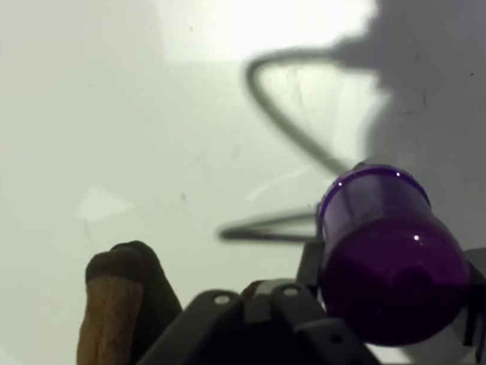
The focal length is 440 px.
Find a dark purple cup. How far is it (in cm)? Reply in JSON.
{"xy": [394, 278], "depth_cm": 13.2}
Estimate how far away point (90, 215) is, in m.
0.246
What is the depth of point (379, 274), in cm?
13.3
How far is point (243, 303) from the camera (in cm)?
11.9
